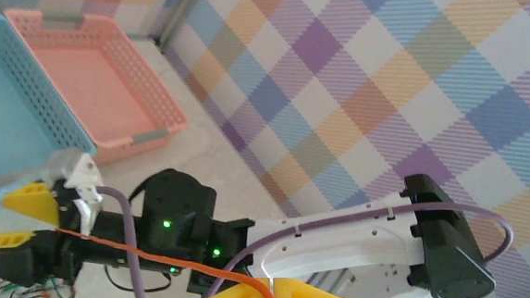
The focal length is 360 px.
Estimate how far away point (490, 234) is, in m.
0.71
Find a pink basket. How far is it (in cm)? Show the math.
Pixel: (115, 94)
Endpoints: (63, 14), (147, 149)
Size in pixels = √((147 - 63)² + (149 - 14)²) = 159 px
Actual size ≈ 29.6 cm
Distance from the camera = focal length × actual size / size in pixels = 360 × 29.6 / 159 = 67.0 cm
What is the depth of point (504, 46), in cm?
62.3
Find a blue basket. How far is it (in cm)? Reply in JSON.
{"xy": [27, 122], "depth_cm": 58.5}
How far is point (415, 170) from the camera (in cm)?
75.7
